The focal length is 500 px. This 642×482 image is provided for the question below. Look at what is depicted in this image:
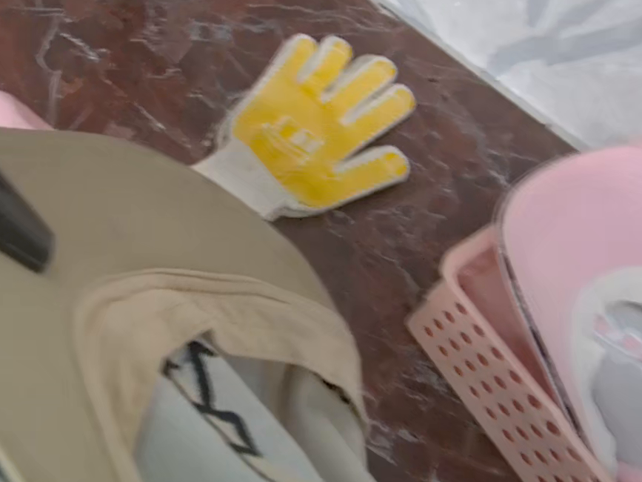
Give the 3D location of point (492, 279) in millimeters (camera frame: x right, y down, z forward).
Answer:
(98, 22, 356)

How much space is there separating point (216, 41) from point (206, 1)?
5.7cm

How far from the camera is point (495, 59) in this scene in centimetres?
58.2

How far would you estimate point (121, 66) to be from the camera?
0.46 meters

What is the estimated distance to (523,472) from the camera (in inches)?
15.06

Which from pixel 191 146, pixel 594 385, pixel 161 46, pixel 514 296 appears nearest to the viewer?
pixel 514 296

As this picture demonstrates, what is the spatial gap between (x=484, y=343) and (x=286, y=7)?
0.37 m

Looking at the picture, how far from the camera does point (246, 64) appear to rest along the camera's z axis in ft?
1.63

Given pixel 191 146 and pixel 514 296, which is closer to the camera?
pixel 514 296

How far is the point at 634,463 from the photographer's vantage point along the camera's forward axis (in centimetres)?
36.9

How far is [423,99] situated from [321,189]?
6.16 inches

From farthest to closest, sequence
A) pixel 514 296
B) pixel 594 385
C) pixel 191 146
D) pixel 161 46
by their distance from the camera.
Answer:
pixel 161 46
pixel 191 146
pixel 594 385
pixel 514 296

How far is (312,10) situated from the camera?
1.817 ft

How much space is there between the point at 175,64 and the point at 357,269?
0.25 metres

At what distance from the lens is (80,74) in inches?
17.34

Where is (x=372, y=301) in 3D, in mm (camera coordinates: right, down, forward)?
(35, 44, 421)

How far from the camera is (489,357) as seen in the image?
351 mm

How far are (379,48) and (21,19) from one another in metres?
0.37

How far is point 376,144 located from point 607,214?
0.17 m

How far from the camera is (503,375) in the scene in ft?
1.15

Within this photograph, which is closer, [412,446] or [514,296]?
[514,296]

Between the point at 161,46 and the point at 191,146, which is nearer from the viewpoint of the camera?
the point at 191,146

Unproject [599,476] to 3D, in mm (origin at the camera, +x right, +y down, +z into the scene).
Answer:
(136, 114, 319)
